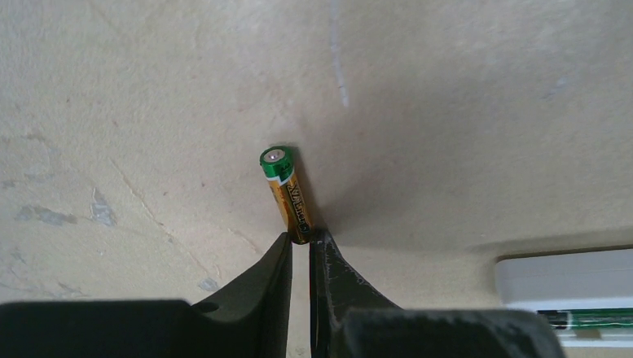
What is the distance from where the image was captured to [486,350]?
0.103ft

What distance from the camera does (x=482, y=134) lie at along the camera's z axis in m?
0.102

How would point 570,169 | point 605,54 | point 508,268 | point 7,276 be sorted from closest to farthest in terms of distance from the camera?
point 605,54, point 570,169, point 508,268, point 7,276

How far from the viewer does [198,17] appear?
96 millimetres

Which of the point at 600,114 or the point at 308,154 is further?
the point at 308,154

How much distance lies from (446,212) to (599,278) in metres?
0.053

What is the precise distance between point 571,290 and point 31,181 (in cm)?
23.0

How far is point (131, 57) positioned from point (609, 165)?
0.487 ft

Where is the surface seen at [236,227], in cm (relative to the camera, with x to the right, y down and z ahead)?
(-3.6, 2.2, 15.9)

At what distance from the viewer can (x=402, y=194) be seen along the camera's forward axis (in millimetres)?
125

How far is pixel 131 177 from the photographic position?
0.150m

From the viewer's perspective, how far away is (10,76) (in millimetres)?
125

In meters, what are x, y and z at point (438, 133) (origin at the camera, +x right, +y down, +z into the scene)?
(0.037, -0.014, 0.105)

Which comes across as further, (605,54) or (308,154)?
(308,154)

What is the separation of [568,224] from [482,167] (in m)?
0.041

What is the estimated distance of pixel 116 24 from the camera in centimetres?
10.3

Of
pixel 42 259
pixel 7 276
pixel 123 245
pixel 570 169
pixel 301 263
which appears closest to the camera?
pixel 570 169

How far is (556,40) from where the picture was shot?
3.18 inches

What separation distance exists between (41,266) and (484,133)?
275mm

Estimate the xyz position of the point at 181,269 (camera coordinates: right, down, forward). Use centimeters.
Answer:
(-7.5, 5.1, 19.7)

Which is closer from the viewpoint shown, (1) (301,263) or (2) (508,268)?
(2) (508,268)

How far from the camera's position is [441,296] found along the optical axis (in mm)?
164

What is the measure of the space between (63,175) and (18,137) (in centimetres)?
2.2
